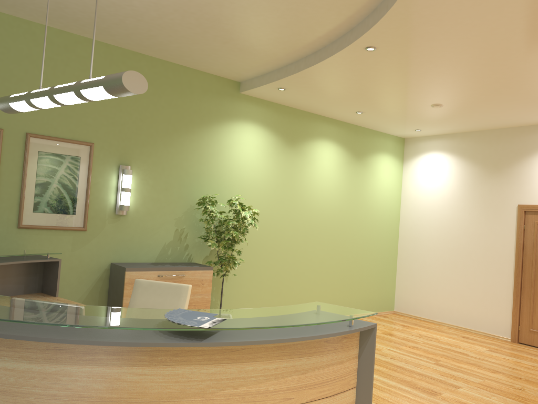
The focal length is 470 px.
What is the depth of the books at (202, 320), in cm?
209.8
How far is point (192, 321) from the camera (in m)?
2.112
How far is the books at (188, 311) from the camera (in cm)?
219.2
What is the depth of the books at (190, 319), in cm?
212.6
